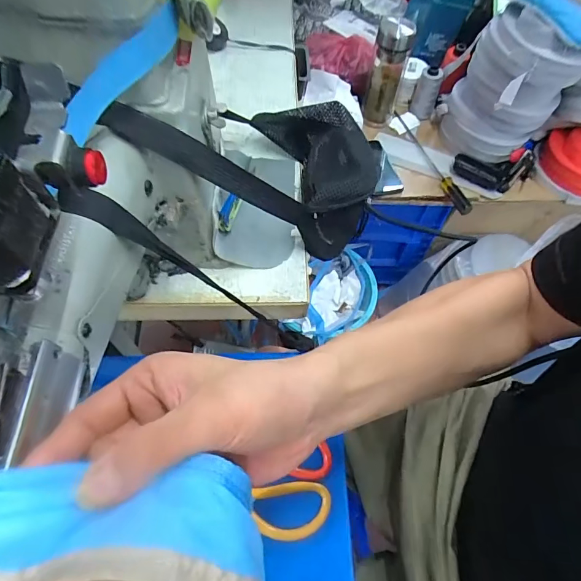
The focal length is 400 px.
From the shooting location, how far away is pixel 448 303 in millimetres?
306

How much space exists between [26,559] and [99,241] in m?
0.181

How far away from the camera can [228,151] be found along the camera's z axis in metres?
0.514

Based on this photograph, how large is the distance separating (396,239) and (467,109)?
339 mm

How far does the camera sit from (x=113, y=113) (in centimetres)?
29.7

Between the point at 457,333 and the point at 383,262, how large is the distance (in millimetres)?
868

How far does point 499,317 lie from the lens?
0.305m

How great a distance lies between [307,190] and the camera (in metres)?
0.452

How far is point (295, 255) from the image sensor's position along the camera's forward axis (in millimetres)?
462

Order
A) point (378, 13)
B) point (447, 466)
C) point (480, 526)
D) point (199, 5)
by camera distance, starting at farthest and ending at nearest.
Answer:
point (378, 13)
point (447, 466)
point (480, 526)
point (199, 5)

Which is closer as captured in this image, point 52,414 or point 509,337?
point 52,414

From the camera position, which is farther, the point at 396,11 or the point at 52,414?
the point at 396,11

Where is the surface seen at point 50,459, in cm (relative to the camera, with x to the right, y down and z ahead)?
(-11.1, 7.8, 19.0)

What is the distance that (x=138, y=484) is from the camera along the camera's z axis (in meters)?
0.173

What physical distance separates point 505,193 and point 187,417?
2.984 feet

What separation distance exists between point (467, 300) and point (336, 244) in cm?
20.5

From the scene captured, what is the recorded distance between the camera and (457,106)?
2.961 ft

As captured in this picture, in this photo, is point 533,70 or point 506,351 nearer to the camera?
point 506,351

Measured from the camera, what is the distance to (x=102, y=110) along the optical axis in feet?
0.957

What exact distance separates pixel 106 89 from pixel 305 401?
25.2 cm

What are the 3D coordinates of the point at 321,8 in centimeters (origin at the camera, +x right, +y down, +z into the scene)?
(8.8, -78.4, 111.2)

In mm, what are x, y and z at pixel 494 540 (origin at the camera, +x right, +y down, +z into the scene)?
(194, 237, 372)

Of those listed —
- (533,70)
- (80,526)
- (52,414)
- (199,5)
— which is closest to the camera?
(80,526)
